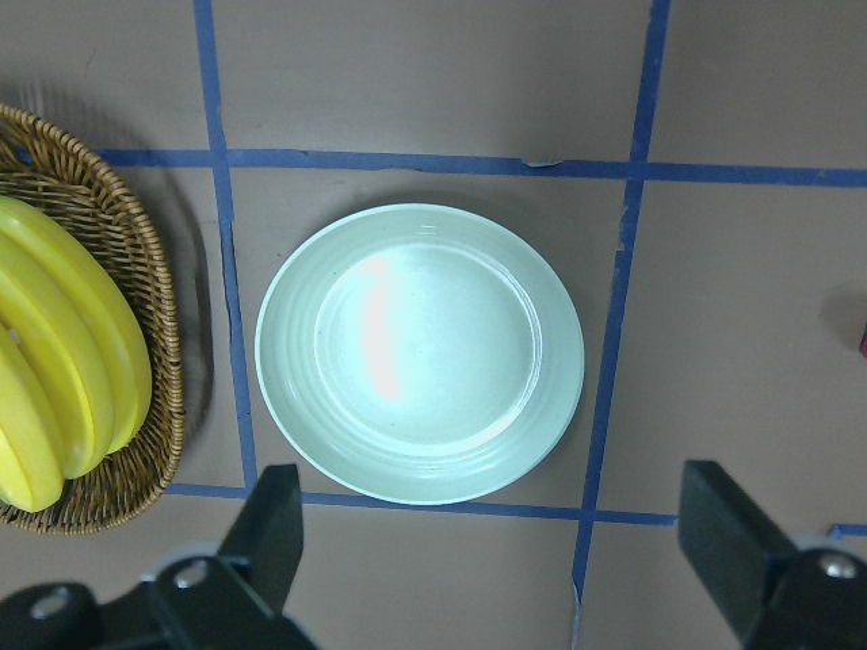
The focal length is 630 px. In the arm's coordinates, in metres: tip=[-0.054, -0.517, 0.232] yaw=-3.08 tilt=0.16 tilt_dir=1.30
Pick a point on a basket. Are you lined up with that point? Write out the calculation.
Basket: at (49, 169)
Spot straight below the gripper: (491, 257)
Gap right in the image ≈ -0.254 m
Gap up in the image ≈ 0.054 m
Image right, in the arm's axes = (cos(yaw), sin(yaw)) = (cos(-3.08), sin(-3.08)) = (-0.998, -0.062)
Image up, in the arm's axes = (-sin(yaw), cos(yaw)) = (0.062, -0.998)
Move = gap right × image right + gap up × image up = -0.254 × (-0.998, -0.062) + 0.054 × (0.062, -0.998) = (0.257, -0.038) m
Target = tip + move = (-0.054, -0.517) + (0.257, -0.038) = (0.203, -0.555) m
Distance to move = √(0.257² + (-0.038)²) = 0.260 m
Lined up (within 0.02 m)? 0.260 ≥ 0.02, so no
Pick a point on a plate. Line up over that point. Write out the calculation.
Plate: at (420, 344)
Spot straight below the gripper: (491, 257)
Gap right in the image ≈ -0.045 m
Gap up in the image ≈ -0.056 m
Image right, in the arm's axes = (cos(yaw), sin(yaw)) = (cos(-3.08), sin(-3.08)) = (-0.998, -0.062)
Image up, in the arm's axes = (-sin(yaw), cos(yaw)) = (0.062, -0.998)
Move = gap right × image right + gap up × image up = -0.045 × (-0.998, -0.062) + (-0.056) × (0.062, -0.998) = (0.041, 0.059) m
Target = tip + move = (-0.054, -0.517) + (0.041, 0.059) = (-0.013, -0.458) m
Distance to move = √(0.041² + 0.059²) = 0.072 m
Already lined up (within 0.02 m)? 0.072 ≥ 0.02, so no
